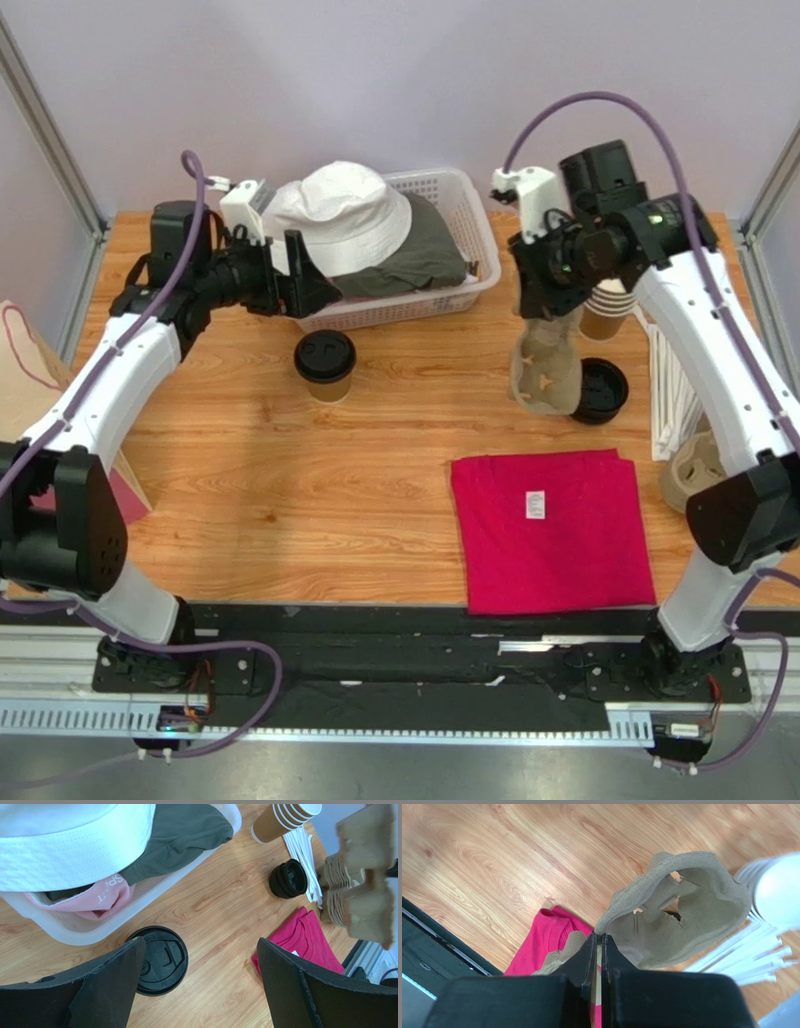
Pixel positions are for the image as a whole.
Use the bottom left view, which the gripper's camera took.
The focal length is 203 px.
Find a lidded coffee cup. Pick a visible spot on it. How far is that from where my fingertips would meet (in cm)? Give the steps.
Where the fingertips would meet: pixel (200, 943), depth: about 14.9 cm
Lidded coffee cup: pixel (159, 960), depth: about 25.2 cm
Ahead = object depth - fingertip depth = 25.2 - 14.9 = 10.3 cm
Right of the fingertips: about -5.3 cm
Down from the fingertips: about 3.4 cm
Total distance = sqrt(ahead^2 + right^2 + down^2) = sqrt(10.3^2 + (-5.3)^2 + 3.4^2) = 12.1 cm
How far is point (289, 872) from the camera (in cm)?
49.9
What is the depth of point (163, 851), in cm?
25.3
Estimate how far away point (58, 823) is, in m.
0.177
